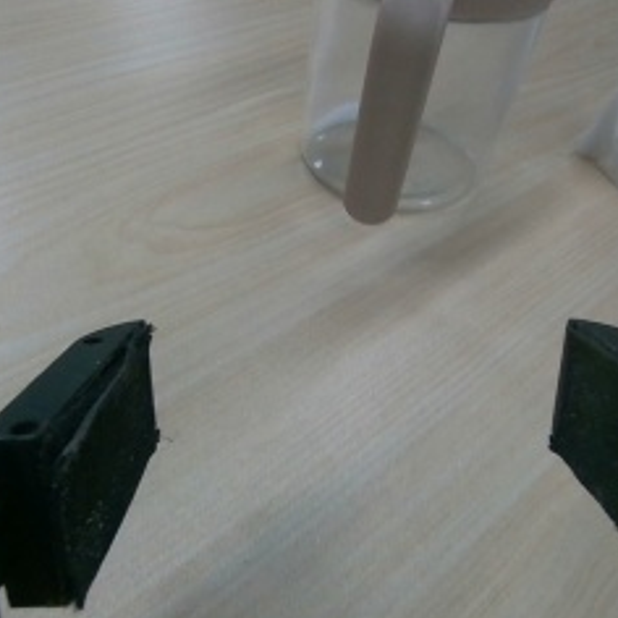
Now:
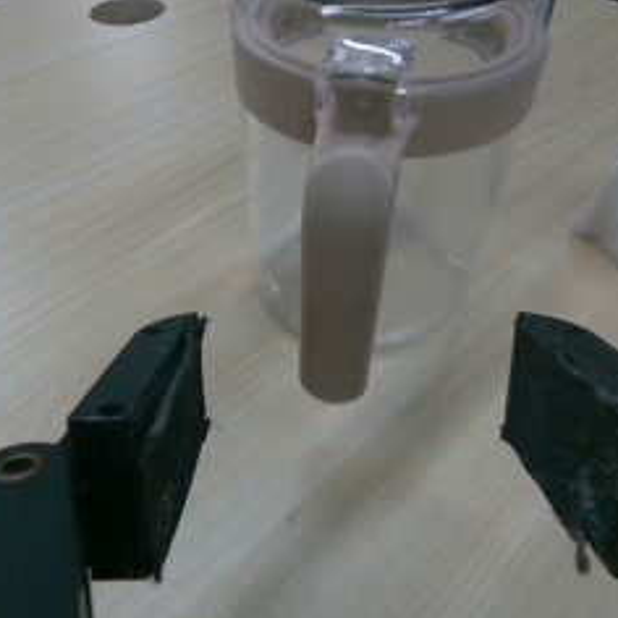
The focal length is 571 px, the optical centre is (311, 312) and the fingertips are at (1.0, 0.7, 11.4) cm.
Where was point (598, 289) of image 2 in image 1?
[589, 195]
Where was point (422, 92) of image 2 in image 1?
out of view
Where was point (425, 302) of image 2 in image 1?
[445, 182]
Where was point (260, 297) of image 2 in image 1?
[305, 164]
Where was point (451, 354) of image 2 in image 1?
[462, 222]
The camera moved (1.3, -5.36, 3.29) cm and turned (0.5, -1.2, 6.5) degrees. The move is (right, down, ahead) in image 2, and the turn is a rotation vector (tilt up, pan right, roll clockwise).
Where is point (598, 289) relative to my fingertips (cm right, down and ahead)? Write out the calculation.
Same point in image 1: (589, 195)
Lens distortion: small
With the camera's turn undone = (589, 195) rotated by (-0.5, 1.2, -6.5) degrees = (588, 167)
Disparity in y = 167 − 289 = -122 px
Pixels from centre = 167 − 312 = -145 px
Depth = (focal length × move down − pixels from centre × move ahead) / disparity = (571 × (-5.36) − (-145) × 3.29) / (-122) = (-3060.56 − (-477.05)) / (-122) = -2583.51 / (-122) = 21.2 cm
Right of the camera = (x − centre x) × depth / focal length = (598 − 311) × 21.2 / 571 = 10.7 cm
Down from the camera = (y − centre y) × depth / focal length = (289 − 312) × 21.2 / 571 = -0.9 cm
Offset = (right, down, depth) − fingertips = (10.7, -0.9, 21.2) − (1.0, 0.7, 11.4) = (9.7, -1.6, 9.8) cm
Between the fingers? no
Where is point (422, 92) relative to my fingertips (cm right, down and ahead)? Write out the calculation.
Same point in image 1: out of view, so can't triangulate
Depth by eye ≈ 12.7 cm
Right of the camera = (x − centre x) × depth / focal length = (422 − 311) × 12.7 / 571 = 2.5 cm
Down from the camera = (y − centre y) × depth / focal length = (92 − 312) × 12.7 / 571 = -4.9 cm
Offset = (right, down, depth) − fingertips = (2.5, -4.9, 12.7) − (1.0, 0.7, 11.4) = (1.5, -5.6, 1.3) cm
Between the fingers? no
